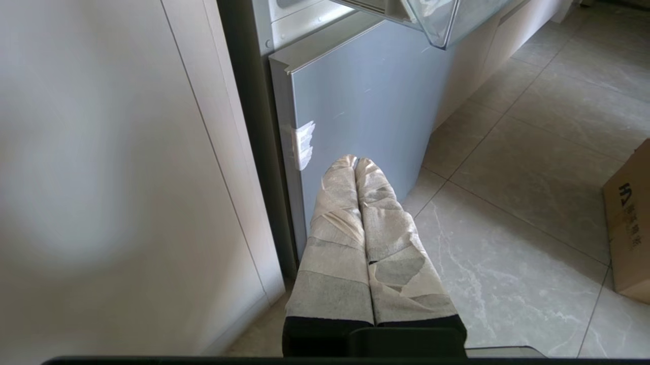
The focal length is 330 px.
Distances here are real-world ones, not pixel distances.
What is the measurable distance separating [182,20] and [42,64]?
0.477ft

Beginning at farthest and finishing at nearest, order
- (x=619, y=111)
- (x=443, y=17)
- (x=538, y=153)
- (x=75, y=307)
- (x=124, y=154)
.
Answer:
1. (x=619, y=111)
2. (x=538, y=153)
3. (x=75, y=307)
4. (x=124, y=154)
5. (x=443, y=17)

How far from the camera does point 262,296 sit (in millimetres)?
963

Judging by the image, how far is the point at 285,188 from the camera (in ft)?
2.34

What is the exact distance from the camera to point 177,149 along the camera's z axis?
18.84 inches

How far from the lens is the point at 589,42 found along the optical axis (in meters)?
2.22

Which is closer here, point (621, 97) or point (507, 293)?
point (507, 293)

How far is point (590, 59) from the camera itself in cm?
207.8

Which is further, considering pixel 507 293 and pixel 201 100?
pixel 507 293

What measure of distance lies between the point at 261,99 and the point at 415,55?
0.39m

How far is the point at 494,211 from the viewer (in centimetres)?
130.6

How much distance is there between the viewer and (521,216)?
1287 mm

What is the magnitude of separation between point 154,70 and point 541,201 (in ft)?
4.75

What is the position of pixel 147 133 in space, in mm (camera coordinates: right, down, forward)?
(-227, -66, 429)

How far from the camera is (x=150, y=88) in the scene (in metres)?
0.40

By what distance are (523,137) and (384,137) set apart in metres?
1.12

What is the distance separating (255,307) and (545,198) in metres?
1.20

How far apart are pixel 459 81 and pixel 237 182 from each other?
1.13 meters

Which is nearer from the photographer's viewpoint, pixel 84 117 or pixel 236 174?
pixel 84 117

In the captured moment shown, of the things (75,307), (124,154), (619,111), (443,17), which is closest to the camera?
(443,17)

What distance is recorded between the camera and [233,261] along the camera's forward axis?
29.52 inches

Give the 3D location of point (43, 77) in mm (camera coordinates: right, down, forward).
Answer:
(-265, -102, 316)

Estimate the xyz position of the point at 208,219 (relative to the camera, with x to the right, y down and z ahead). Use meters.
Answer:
(-0.211, 0.064, 0.614)
